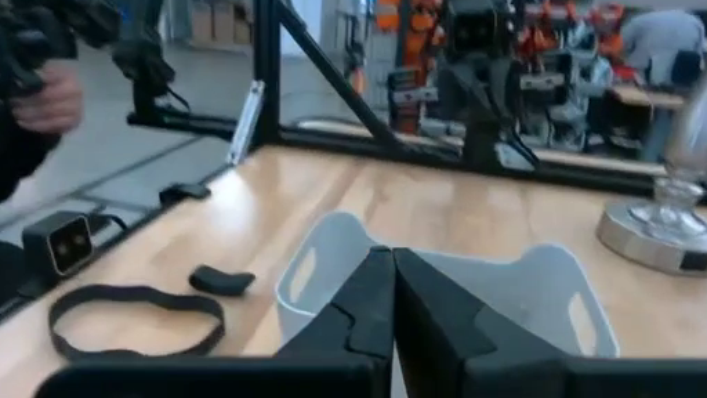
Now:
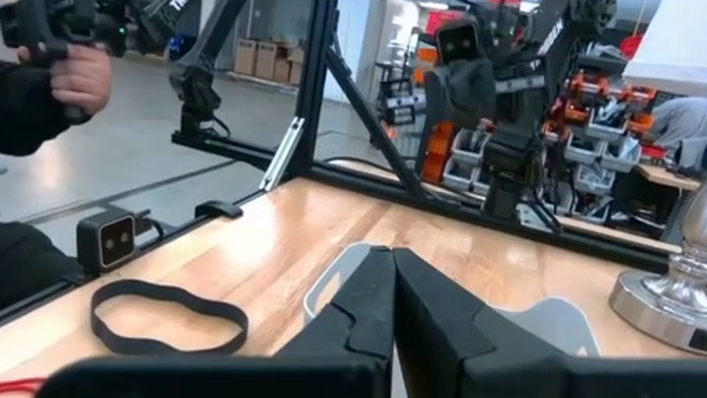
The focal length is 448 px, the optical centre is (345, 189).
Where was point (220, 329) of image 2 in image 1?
[195, 325]
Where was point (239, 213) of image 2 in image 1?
[206, 193]
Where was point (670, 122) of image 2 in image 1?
[638, 39]
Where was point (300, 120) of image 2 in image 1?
[260, 85]
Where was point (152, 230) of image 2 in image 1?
[112, 225]
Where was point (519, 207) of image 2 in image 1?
[498, 148]
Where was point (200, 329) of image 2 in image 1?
[174, 328]
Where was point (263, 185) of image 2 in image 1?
[229, 159]
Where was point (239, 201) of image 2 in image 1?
[205, 179]
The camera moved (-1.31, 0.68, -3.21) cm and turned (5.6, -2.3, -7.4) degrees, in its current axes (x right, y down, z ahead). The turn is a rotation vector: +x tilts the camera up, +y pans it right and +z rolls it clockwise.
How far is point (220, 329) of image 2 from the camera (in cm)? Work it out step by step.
Match in image 1: (195, 325)
Lens distortion: small
With the camera's turn undone = (195, 325) rotated by (-5.6, 2.3, 7.4) degrees = (191, 352)
Shift in x = 191 - 220 = -29 px
Pixels from centre = 191 - 345 = -154 px
Depth = (focal length · move right - pixels from centre · move ahead) / shift = (448 · (-1.31) - (-154) · (-3.21)) / (-29) = (-586.88 - 494.34) / (-29) = -1081.22 / (-29) = 37.3 cm
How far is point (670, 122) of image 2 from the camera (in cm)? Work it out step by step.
Match in image 1: (638, 39)
Lens distortion: small
With the camera's turn undone = (638, 39) rotated by (-5.6, 2.3, 7.4) degrees = (671, 123)
Shift in x = 671 - 670 = 1 px, too small to triangulate
Estimated depth ≈ 202.5 cm
